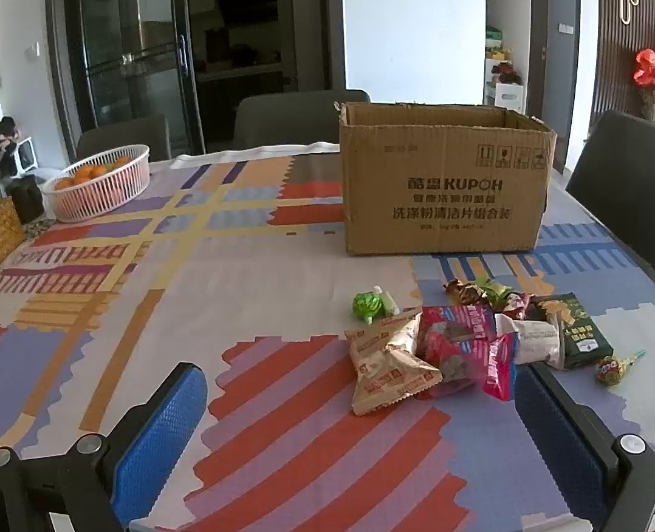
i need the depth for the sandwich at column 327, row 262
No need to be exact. I don't see the sandwich anywhere in the frame.
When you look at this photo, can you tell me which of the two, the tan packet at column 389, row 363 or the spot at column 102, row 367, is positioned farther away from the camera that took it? The spot at column 102, row 367, I'd say.
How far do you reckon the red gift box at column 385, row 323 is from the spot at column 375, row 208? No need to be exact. The camera can't see the red gift box from here.
